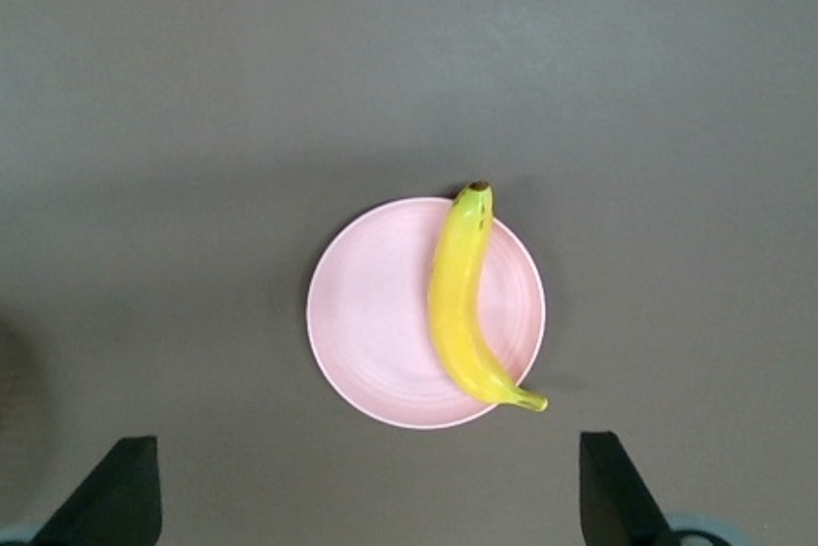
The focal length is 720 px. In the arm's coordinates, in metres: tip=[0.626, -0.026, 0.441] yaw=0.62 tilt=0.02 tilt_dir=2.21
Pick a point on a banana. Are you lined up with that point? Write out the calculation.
Banana: at (463, 351)
Going straight down, the gripper lands at: (399, 207)
Offset right in the image: about 0.051 m
Offset up in the image: about -0.118 m
Image right, in the arm's axes = (cos(yaw), sin(yaw)) = (cos(0.62), sin(0.62)) = (0.814, 0.581)
Image up, in the arm's axes = (-sin(yaw), cos(yaw)) = (-0.581, 0.814)
Move = offset right * image right + offset up * image up = 0.051 * (0.814, 0.581) + (-0.118) * (-0.581, 0.814) = (0.110, -0.066) m
Target = tip + move = (0.626, -0.026) + (0.110, -0.066) = (0.736, -0.092) m
Distance to move = sqrt(0.110^2 + (-0.066)^2) = 0.128 m
Lined up (within 0.02 m)? 0.128 >= 0.02, so no
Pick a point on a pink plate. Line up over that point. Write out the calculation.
Pink plate: at (369, 286)
Going straight down, the gripper lands at: (399, 207)
Offset right in the image: about -0.027 m
Offset up in the image: about -0.068 m
Image right, in the arm's axes = (cos(yaw), sin(yaw)) = (cos(0.62), sin(0.62)) = (0.814, 0.581)
Image up, in the arm's axes = (-sin(yaw), cos(yaw)) = (-0.581, 0.814)
Move = offset right * image right + offset up * image up = -0.027 * (0.814, 0.581) + (-0.068) * (-0.581, 0.814) = (0.018, -0.071) m
Target = tip + move = (0.626, -0.026) + (0.018, -0.071) = (0.644, -0.097) m
Distance to move = sqrt(0.018^2 + (-0.071)^2) = 0.073 m
Lined up before moving (within 0.02 m)? 0.073 >= 0.02, so no
